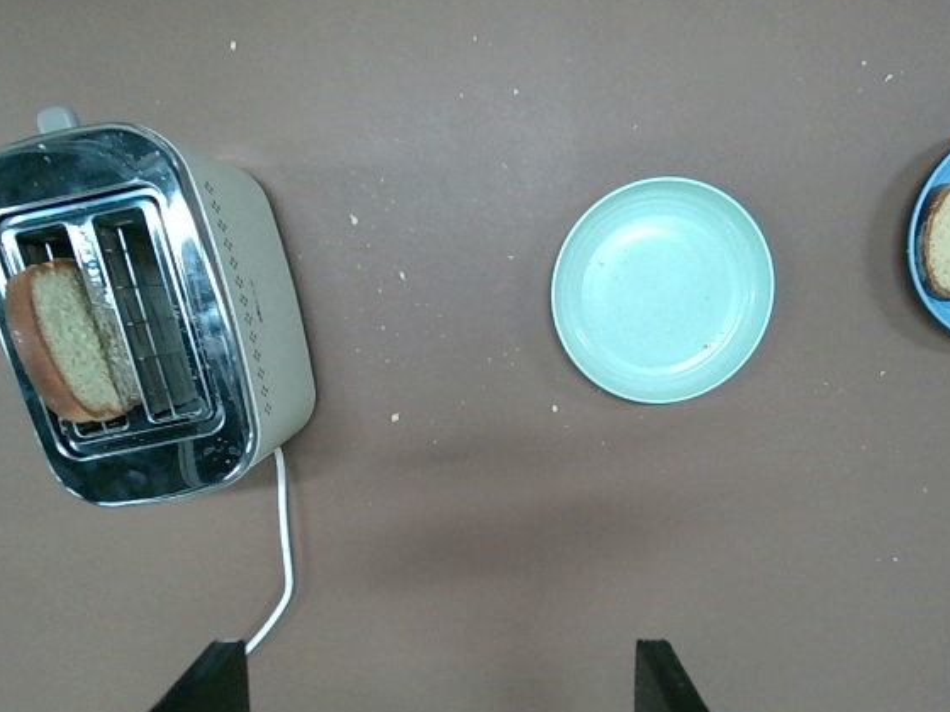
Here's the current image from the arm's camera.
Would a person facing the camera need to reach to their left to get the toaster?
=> No.
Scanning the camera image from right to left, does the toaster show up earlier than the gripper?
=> No.
